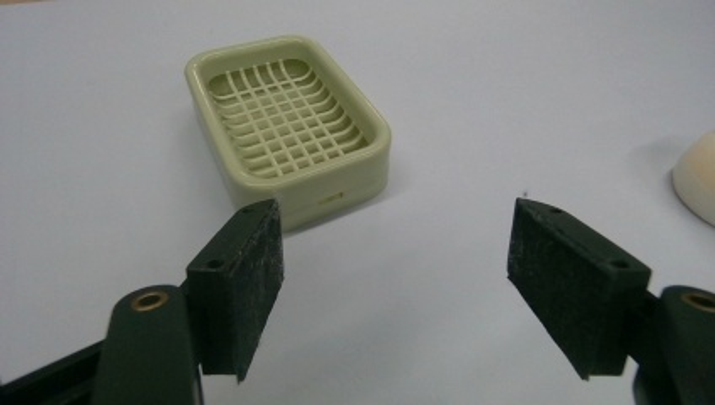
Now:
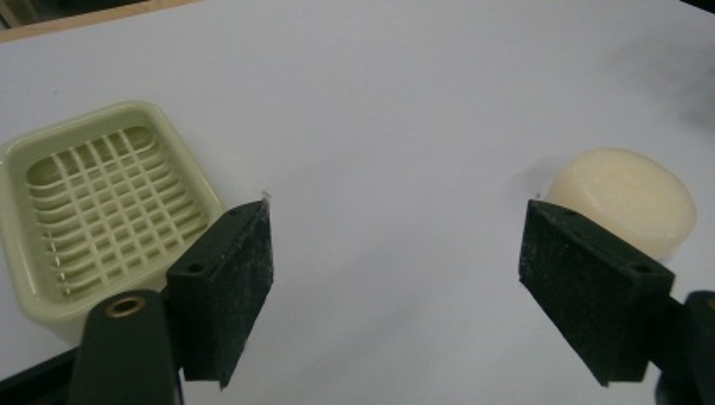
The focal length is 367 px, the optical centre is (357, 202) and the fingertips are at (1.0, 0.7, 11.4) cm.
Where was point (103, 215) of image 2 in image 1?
[272, 124]
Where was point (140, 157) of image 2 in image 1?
[297, 85]
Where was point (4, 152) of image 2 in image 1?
[196, 62]
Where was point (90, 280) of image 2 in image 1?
[268, 171]
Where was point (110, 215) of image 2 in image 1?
[278, 125]
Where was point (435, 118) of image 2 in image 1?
[555, 92]
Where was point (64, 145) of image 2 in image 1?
[236, 66]
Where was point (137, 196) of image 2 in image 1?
[298, 114]
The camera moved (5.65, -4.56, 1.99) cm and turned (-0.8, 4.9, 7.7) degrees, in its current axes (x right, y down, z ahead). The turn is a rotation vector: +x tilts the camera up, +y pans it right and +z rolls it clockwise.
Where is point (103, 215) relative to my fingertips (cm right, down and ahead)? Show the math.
In image 1: (272, 124)
Lens distortion: small
Without the rotation = (272, 124) rotated by (0.8, -4.9, -7.7) degrees = (228, 131)
Disparity in x = 228 - 103 = 125 px
Pixels from centre = 228 - 357 = -129 px
Depth = (focal length × move right - pixels from centre × move ahead) / disparity = (367 × 5.65 - (-129) × 1.99) / 125 = (2073.55 - (-256.71)) / 125 = 2330.26 / 125 = 18.6 cm
Right of the camera = (x - centre x) × depth / focal length = (103 - 357) × 18.6 / 367 = -12.9 cm
Down from the camera = (y - centre y) × depth / focal length = (215 - 202) × 18.6 / 367 = 0.7 cm
Offset = (right, down, depth) - fingertips = (-12.9, 0.7, 18.6) - (1.0, 0.7, 11.4) = (-13.9, 0.0, 7.2) cm
Is that point where the fingertips would close? no
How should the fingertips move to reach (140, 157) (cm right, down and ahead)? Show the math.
In image 1: (297, 85)
Lens distortion: small
Without the rotation = (297, 85) rotated by (0.8, -4.9, -7.7) degrees = (248, 88)
Disparity in x = 248 - 140 = 108 px
Pixels from centre = 248 - 357 = -109 px
Depth = (focal length × move right - pixels from centre × move ahead) / disparity = (367 × 5.65 - (-109) × 1.99) / 108 = (2073.55 - (-216.91)) / 108 = 2290.46 / 108 = 21.2 cm
Right of the camera = (x - centre x) × depth / focal length = (140 - 357) × 21.2 / 367 = -12.5 cm
Down from the camera = (y - centre y) × depth / focal length = (157 - 202) × 21.2 / 367 = -2.6 cm
Offset = (right, down, depth) - fingertips = (-12.5, -2.6, 21.2) - (1.0, 0.7, 11.4) = (-13.5, -3.3, 9.8) cm
Is that point where the fingertips would close? no
